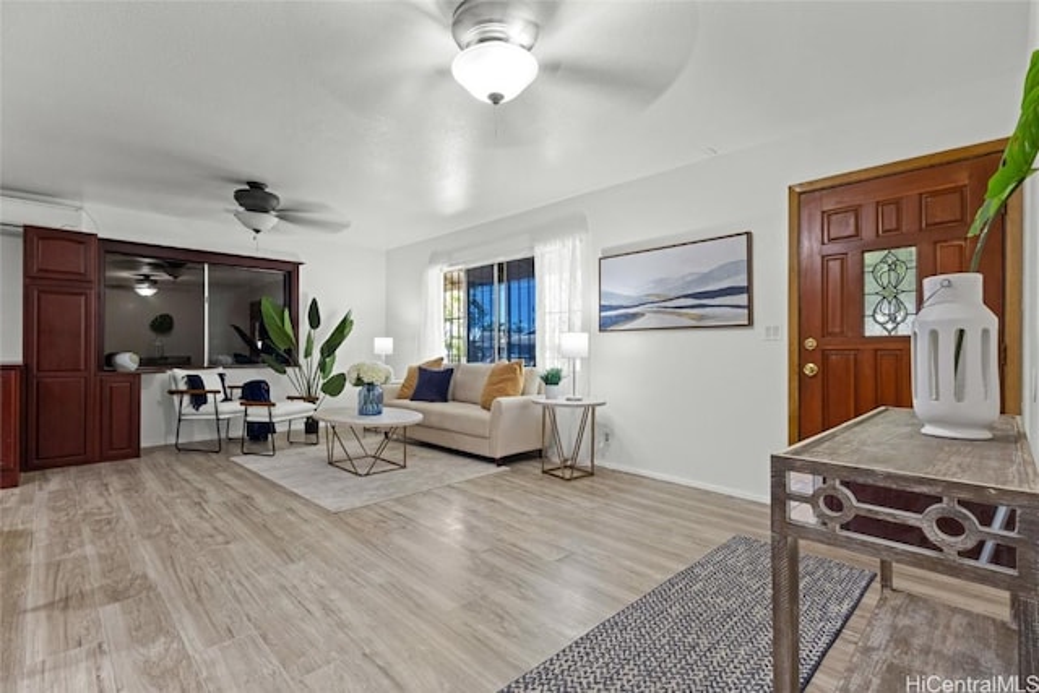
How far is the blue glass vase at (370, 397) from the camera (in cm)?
439.1
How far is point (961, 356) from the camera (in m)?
1.16
